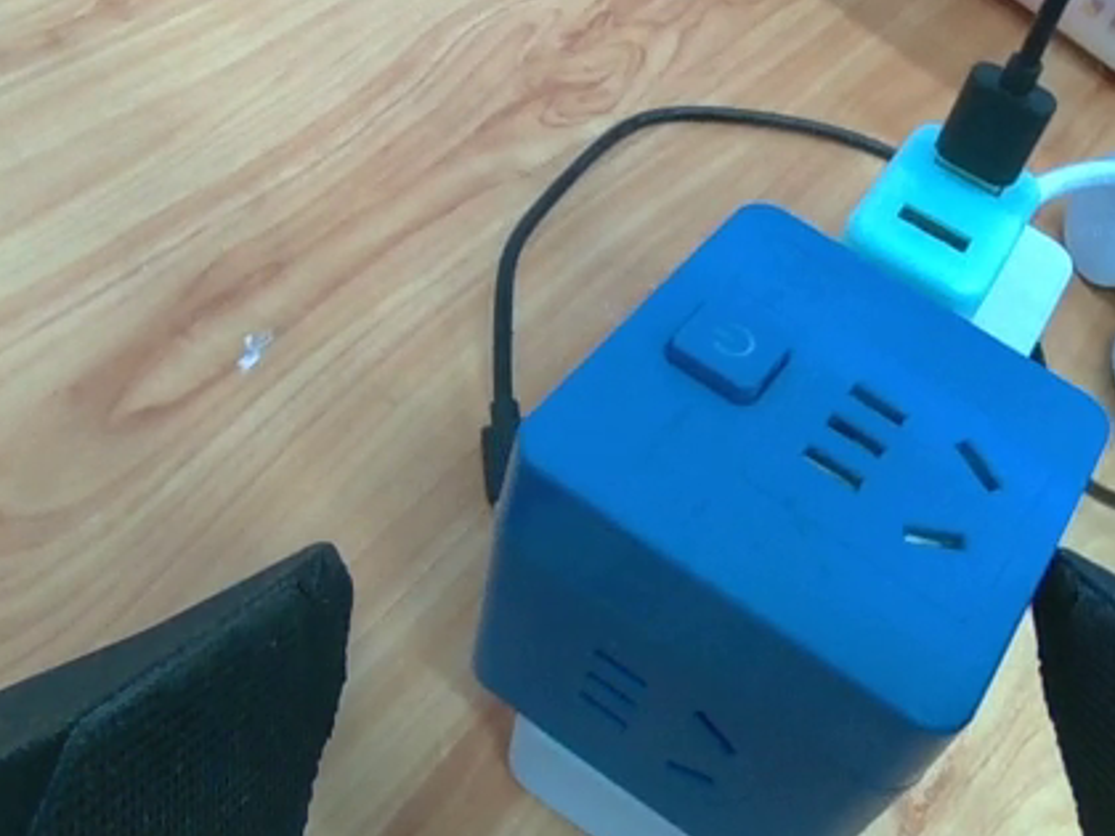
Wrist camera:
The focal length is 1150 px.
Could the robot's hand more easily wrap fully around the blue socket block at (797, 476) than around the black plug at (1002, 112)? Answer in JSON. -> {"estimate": "no"}
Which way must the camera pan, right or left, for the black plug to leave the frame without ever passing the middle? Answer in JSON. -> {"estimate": "left"}
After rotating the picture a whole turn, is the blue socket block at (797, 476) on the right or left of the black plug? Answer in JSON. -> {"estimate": "left"}
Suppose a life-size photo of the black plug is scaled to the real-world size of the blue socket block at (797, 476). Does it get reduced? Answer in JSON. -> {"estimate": "no"}
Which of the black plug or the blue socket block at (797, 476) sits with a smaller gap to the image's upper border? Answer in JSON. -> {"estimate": "the black plug"}
